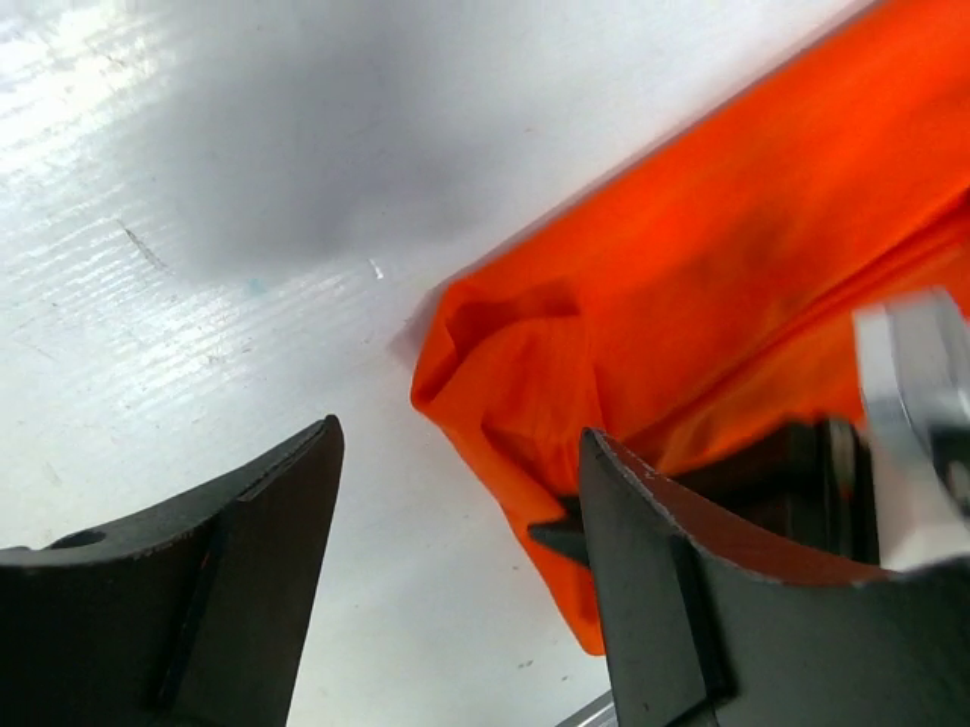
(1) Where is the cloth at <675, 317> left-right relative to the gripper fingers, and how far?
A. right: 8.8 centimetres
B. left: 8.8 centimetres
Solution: A.
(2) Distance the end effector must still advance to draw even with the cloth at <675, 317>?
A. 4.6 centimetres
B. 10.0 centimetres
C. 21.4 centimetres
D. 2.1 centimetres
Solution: B.
